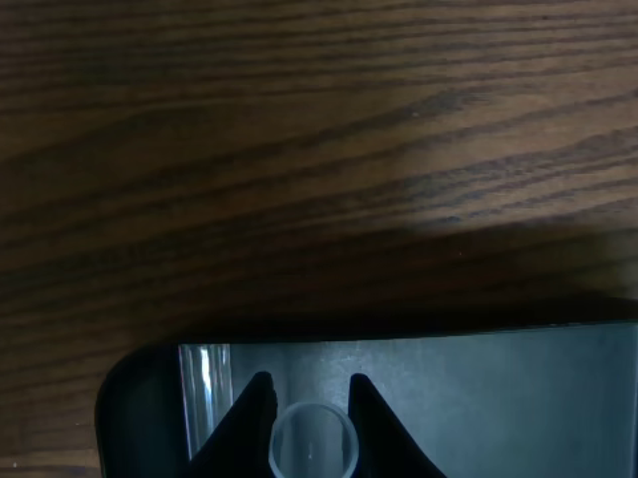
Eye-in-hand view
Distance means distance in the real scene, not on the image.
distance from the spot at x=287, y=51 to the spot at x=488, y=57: 0.068 m
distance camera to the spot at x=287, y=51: 0.143 m
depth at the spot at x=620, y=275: 0.155 m
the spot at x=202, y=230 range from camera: 0.150 m
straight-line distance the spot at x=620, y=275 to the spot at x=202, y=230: 0.150 m
